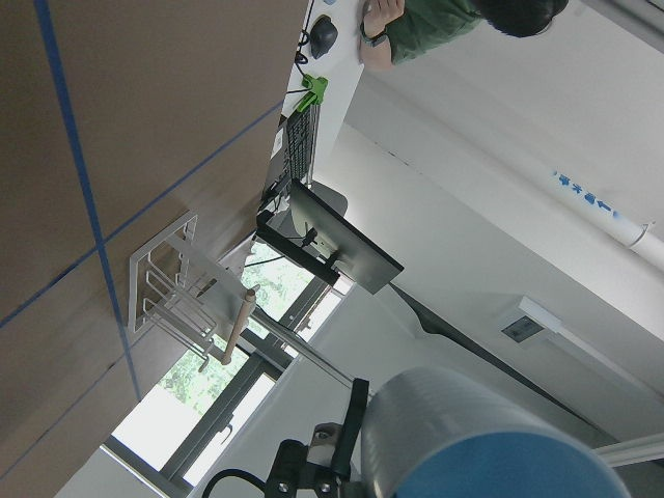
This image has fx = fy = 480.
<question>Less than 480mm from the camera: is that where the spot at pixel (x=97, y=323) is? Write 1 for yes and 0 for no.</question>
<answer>0</answer>
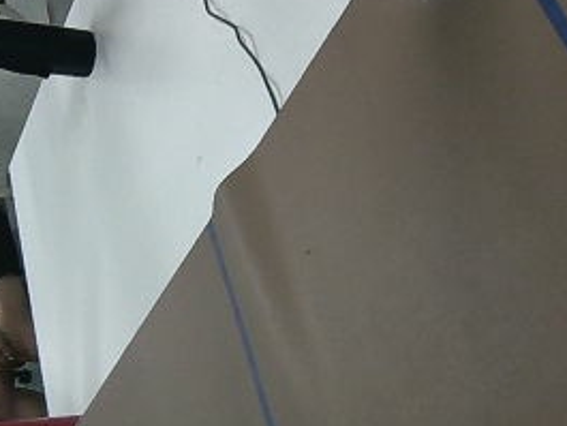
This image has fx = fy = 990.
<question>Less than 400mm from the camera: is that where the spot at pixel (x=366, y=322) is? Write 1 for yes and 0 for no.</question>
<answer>0</answer>
